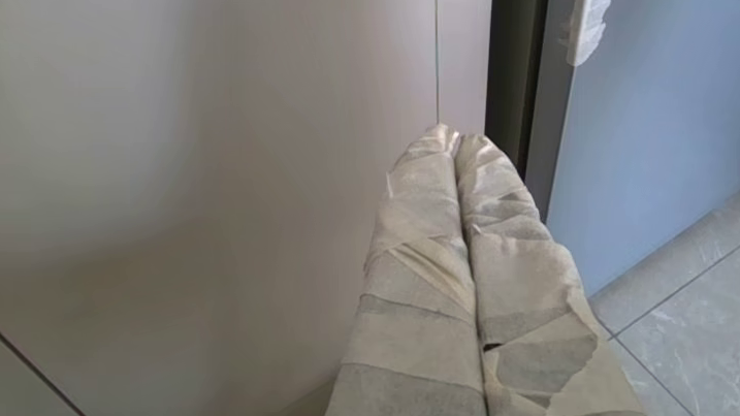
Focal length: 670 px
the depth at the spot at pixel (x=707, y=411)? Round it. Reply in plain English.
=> 103 cm.
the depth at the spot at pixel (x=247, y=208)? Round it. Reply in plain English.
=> 64 cm.
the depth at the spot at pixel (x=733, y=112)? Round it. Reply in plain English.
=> 96 cm.
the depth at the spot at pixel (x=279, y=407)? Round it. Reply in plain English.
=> 96 cm.
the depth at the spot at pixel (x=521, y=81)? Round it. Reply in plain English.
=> 73 cm.
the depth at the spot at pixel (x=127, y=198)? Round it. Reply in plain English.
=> 55 cm.
